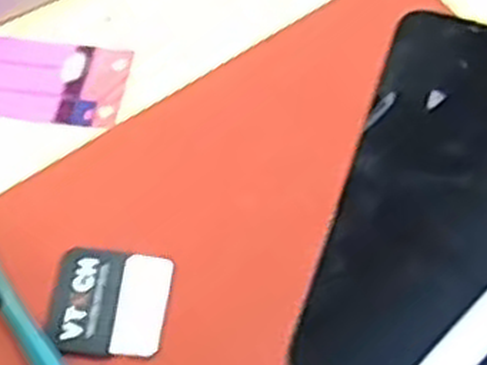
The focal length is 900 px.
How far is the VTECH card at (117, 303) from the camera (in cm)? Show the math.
Opposite edges: (49, 304), (169, 304)
Physical size ≈ 4.4 cm
Size in pixels = 169 - 49 = 120 px
Depth = focal length * physical size / size in pixels = 900 * 4.4 / 120 = 33.0 cm
